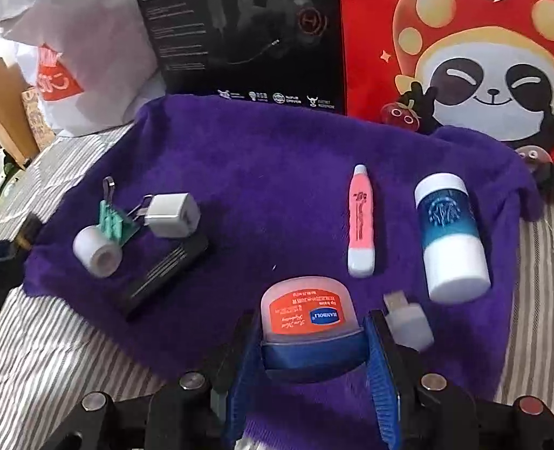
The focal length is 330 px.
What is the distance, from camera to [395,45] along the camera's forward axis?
0.201 meters

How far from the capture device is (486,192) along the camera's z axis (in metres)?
0.191

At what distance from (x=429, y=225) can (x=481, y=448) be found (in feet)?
0.448

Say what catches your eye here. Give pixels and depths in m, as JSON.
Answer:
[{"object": "charger plug", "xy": [172, 215], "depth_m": 0.218}]

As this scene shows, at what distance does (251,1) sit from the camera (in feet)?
0.761

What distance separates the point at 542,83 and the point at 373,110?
0.456 feet

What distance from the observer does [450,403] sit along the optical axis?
2.47 inches

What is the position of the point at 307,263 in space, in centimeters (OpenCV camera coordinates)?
(1.9, 2.4, 20.8)

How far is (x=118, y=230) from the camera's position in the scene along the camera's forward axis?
9.37 inches

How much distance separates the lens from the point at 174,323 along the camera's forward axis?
199mm

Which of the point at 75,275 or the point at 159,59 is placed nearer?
the point at 75,275

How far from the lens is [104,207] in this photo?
250mm

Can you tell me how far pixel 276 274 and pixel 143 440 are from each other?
0.147 meters

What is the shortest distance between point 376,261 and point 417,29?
0.531ft

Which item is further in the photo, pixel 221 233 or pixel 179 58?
pixel 179 58

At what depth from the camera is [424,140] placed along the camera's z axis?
212 mm

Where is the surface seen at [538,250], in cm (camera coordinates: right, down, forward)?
(18.4, 1.7, 18.2)

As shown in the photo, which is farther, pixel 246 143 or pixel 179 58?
pixel 179 58
